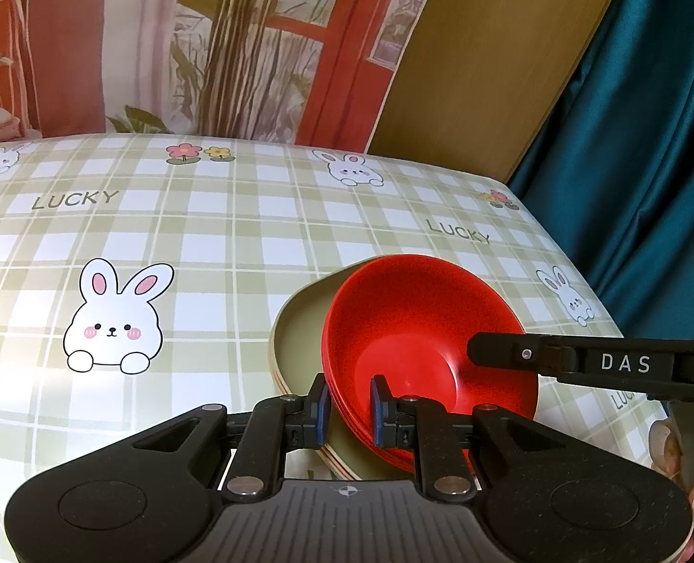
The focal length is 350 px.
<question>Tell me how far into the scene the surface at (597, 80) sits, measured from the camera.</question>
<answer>40.0 centimeters, roughly.</answer>
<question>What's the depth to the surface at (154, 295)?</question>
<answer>Around 21.3 centimeters.</answer>
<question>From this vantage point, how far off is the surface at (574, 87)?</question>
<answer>About 45.3 centimeters from the camera.</answer>
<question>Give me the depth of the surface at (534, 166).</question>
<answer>That's 57.2 centimeters.</answer>
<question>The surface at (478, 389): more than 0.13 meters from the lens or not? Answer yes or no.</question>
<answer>Yes.</answer>
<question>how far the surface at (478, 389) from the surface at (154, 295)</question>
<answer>21.3 centimeters or so.</answer>
